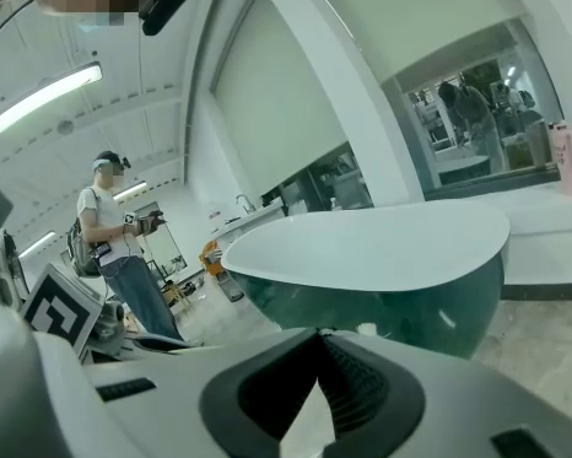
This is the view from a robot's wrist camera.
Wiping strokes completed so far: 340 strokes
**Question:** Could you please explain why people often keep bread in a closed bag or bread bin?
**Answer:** Keeping bread covered slows it from drying out, so it stays soft for longer.

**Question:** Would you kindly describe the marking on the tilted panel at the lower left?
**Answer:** It has a bold black-and-white blocky pattern, like a square fiducial marker.

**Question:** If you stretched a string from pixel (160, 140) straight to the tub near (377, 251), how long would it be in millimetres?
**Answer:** ~4338 millimeters

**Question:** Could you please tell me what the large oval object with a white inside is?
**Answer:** It is a freestanding bathtub.

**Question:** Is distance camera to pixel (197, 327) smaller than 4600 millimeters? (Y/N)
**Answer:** Y

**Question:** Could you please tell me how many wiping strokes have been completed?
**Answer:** So far, 340 wiping strokes have been completed.

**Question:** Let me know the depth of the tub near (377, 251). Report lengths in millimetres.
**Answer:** ~860 millimeters

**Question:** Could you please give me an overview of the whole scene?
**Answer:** A bright, white-walled room holds a large bathtub with a dark green outside, with windows and pale blinds behind it. On the left, a person in a white T-shirt and jeans stands wearing a backpack and headgear while holding a device. Parts of a gripper fill the bottom of the view.

